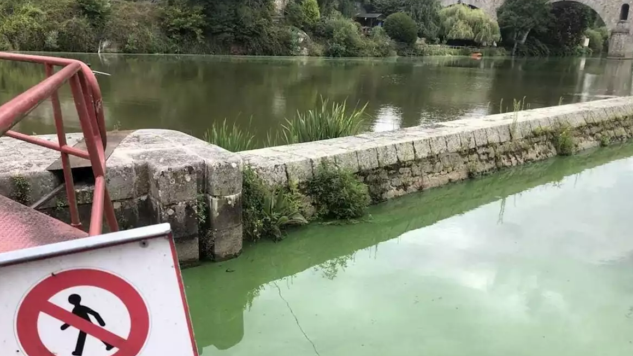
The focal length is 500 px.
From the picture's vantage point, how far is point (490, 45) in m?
46.0

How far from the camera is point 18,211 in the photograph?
174cm

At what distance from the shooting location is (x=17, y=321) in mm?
1092

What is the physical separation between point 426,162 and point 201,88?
388 inches

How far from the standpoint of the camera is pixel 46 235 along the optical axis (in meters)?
1.63

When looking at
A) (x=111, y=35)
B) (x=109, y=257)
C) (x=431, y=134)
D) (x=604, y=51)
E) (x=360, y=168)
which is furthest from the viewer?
(x=604, y=51)

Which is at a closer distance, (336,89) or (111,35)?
(336,89)

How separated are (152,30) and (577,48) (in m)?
46.5

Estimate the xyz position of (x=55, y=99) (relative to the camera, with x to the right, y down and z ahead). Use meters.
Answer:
(-1.05, -0.32, 2.03)

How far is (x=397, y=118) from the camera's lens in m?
10.9

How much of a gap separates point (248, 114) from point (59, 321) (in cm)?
957

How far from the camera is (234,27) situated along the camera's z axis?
2992 cm

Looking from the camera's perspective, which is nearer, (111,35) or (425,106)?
(425,106)

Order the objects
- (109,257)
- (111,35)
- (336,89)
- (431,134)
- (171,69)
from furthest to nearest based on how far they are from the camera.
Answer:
(111,35) > (171,69) > (336,89) > (431,134) > (109,257)

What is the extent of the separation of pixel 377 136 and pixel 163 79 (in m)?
12.3

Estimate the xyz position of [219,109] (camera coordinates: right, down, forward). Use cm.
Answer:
(-210, -150, 1091)

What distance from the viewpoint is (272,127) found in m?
9.22

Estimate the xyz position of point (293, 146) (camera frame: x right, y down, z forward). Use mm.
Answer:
(-233, -310, 4999)

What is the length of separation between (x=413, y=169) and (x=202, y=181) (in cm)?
281

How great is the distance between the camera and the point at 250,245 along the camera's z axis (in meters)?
4.10

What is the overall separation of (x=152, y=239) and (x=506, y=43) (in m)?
53.1

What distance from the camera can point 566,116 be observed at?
794cm

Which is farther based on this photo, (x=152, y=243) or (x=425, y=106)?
(x=425, y=106)
